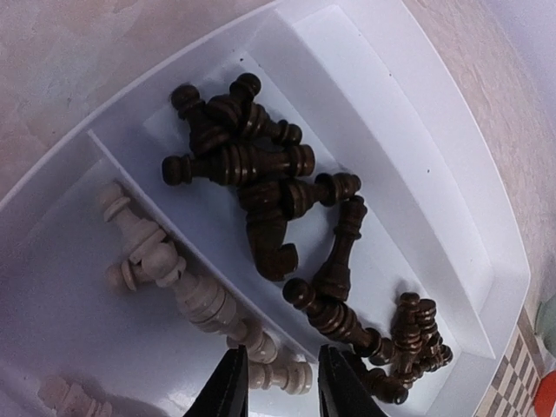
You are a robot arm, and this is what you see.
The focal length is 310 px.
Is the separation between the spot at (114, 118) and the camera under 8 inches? yes
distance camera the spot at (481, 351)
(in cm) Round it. approx. 18 centimetres
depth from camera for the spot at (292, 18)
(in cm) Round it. approx. 13 centimetres
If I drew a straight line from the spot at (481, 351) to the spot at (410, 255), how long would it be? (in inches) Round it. approx. 4 inches
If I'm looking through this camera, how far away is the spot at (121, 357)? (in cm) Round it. approx. 9 centimetres
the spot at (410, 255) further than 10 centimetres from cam yes
